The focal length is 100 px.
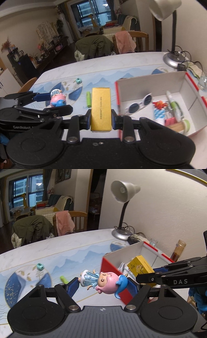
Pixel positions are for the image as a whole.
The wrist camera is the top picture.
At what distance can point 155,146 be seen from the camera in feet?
0.15

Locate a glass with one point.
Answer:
(202, 82)

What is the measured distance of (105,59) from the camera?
650 mm

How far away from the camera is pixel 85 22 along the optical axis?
13.022ft

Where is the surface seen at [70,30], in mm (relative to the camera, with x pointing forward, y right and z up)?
(4069, -1566, 2906)

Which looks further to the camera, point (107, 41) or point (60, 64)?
point (60, 64)

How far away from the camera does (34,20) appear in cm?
217.0

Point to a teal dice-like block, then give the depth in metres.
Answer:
[78,81], 0.521 metres

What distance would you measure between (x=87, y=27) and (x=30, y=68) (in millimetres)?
2325

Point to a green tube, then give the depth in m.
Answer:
(88, 99), 0.408 m

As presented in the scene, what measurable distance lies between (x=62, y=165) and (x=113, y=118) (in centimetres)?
7.8

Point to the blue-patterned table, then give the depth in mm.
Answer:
[103,67], 583 mm

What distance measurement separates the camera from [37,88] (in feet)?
2.09

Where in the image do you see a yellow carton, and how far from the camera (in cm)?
(101, 108), 13.2 cm

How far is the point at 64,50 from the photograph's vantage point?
12.864ft

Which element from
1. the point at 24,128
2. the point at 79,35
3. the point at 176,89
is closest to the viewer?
the point at 24,128

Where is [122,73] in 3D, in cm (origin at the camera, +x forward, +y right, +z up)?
(50.2, 11.1, 8.2)

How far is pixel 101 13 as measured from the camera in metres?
3.63

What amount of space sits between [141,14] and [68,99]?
2.06 m

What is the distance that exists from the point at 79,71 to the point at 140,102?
44.4 cm

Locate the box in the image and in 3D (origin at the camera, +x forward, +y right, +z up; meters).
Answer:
(148, 83), at (0.304, 0.162, 0.018)

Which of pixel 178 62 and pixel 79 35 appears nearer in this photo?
pixel 178 62

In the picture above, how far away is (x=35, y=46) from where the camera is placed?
2.48 m
